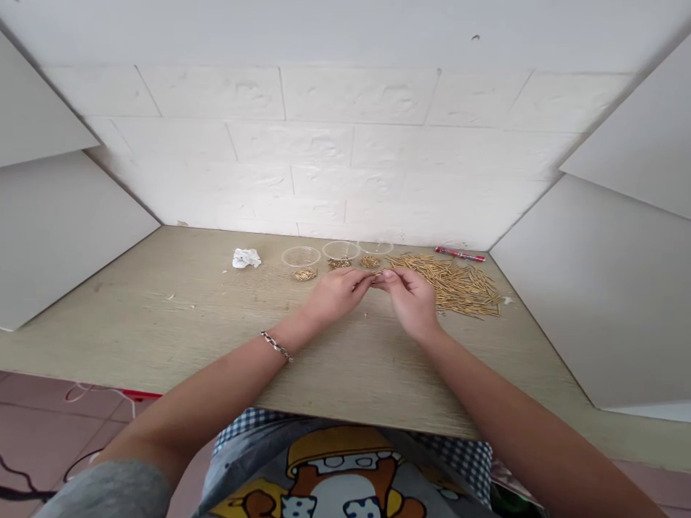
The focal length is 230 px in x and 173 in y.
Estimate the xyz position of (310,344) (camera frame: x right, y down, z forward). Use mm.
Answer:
(-49, 158, 318)

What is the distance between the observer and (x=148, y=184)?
461 mm

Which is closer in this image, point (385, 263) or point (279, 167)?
point (279, 167)

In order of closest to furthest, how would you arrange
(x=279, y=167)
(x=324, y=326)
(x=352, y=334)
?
1. (x=324, y=326)
2. (x=352, y=334)
3. (x=279, y=167)

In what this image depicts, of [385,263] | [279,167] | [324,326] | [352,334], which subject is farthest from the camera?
[385,263]

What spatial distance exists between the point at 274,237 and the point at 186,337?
314 millimetres

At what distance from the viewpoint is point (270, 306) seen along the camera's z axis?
1.208 feet

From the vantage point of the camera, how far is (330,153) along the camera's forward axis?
0.378 meters

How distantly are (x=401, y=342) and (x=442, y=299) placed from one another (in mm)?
129

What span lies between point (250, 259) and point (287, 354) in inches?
10.19

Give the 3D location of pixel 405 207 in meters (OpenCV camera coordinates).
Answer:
(0.116, -0.133, 0.461)

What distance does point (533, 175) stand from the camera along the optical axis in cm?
38.9

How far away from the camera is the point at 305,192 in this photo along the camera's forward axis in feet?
1.462

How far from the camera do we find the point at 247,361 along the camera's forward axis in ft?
0.794

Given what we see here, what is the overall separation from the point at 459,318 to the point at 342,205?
0.338m

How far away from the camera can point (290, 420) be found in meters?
0.372

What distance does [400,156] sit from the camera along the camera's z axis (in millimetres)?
371

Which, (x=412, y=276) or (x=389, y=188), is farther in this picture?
(x=389, y=188)

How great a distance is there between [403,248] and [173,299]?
47.0 cm

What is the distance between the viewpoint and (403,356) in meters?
0.318

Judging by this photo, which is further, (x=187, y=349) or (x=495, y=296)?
(x=495, y=296)

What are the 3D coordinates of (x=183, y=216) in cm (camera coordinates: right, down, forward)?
(-39.5, -13.7, 53.2)

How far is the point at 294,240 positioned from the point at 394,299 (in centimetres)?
32.6
